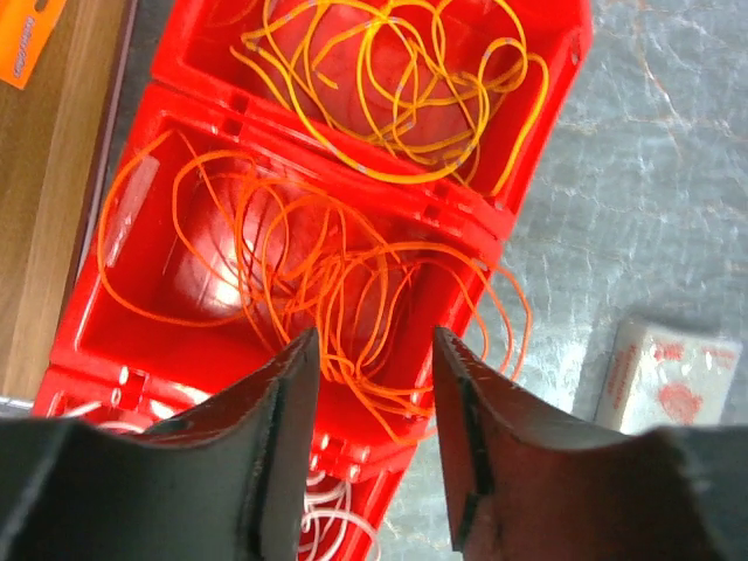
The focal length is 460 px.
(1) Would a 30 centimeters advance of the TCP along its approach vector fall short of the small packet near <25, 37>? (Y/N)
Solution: N.
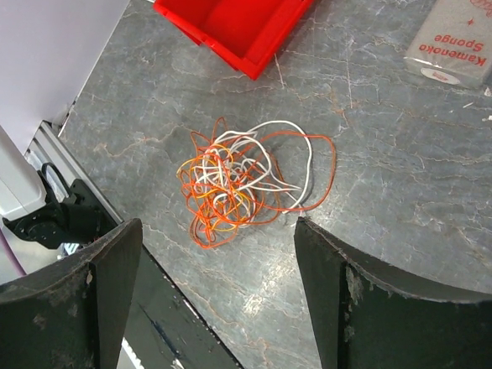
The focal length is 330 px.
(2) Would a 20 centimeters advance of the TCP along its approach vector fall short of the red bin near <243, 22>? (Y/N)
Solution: Y.
